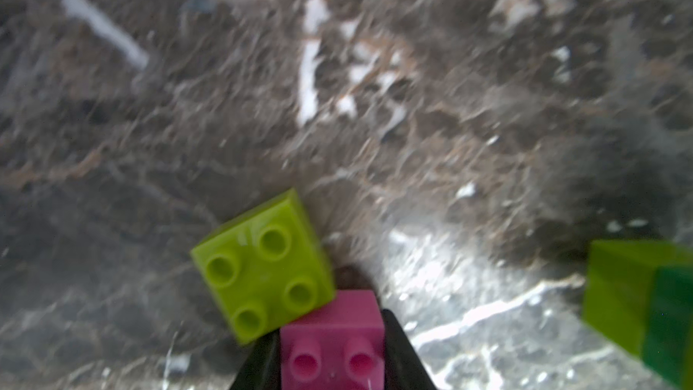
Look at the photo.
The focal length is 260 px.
<question>What horizontal-and-vertical displacement aligns the gripper with the lime green brick near x=260, y=261 (cm)?</question>
<answer>2cm to the left and 4cm up in the gripper's own frame.</answer>
<question>The gripper tips — how far from the pink brick near x=331, y=366 (cm)?</question>
<answer>I'd put it at 2cm.</answer>
